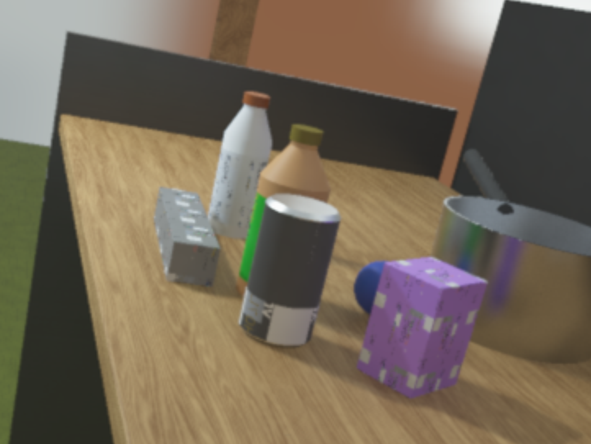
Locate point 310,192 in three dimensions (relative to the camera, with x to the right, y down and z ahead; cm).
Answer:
(1.4, -2.7, 84.4)

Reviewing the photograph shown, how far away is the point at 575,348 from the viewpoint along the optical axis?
35.32 inches

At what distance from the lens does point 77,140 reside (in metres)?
1.401

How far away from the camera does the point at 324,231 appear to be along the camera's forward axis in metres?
0.748

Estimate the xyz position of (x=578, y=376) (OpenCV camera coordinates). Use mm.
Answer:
(278, 151, 874)

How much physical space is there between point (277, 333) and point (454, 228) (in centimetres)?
25.0

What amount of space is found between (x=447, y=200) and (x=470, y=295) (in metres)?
0.248

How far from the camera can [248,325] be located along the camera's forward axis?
30.48 inches

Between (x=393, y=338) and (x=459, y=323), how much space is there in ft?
0.186

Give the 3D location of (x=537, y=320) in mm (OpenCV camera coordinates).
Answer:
(237, 96, 875)

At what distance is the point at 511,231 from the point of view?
3.456 feet

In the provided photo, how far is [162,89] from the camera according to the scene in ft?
5.281

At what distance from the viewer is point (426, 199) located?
1.579 m

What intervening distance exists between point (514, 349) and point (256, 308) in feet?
0.927

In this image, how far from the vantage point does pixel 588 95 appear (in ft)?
4.792

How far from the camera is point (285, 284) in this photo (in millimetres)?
753
